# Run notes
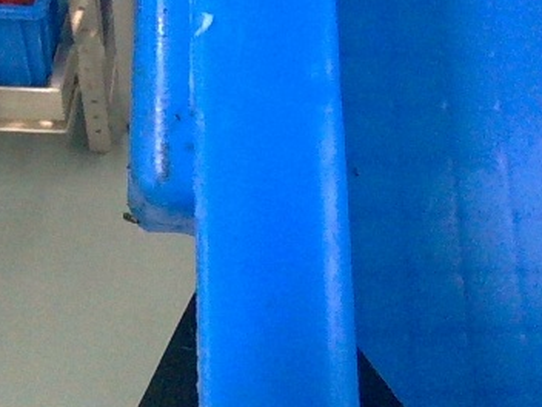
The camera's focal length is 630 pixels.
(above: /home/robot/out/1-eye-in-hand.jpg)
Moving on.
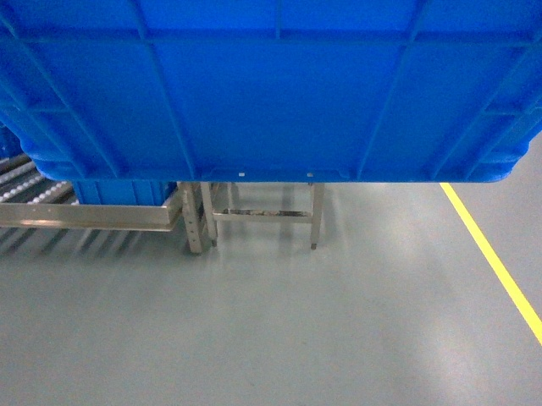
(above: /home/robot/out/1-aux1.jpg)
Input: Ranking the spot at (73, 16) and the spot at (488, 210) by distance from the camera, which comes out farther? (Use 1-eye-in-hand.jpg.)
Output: The farther one is the spot at (73, 16).
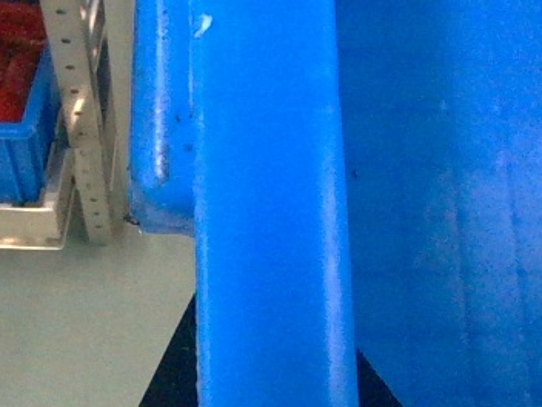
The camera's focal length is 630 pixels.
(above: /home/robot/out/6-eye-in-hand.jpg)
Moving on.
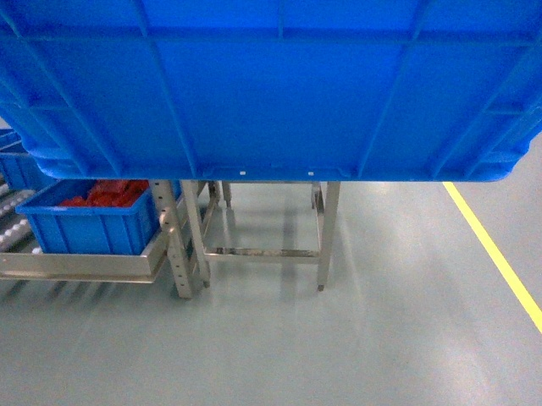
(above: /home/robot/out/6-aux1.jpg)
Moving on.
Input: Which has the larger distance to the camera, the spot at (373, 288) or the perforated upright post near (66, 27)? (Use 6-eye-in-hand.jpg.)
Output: The perforated upright post near (66, 27) lies farther out.
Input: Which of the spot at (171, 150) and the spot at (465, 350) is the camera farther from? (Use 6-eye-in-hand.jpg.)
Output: The spot at (465, 350) is more distant.
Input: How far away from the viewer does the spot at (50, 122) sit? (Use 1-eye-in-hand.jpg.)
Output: Roughly 112.3 cm from the viewpoint.
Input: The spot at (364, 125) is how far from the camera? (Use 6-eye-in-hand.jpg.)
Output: The camera is 23.0 cm from the spot at (364, 125).
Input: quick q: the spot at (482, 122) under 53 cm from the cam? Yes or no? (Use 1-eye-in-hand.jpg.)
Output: yes
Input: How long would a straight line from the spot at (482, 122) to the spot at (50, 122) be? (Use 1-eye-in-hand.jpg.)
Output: About 102.1 cm, straight-line.
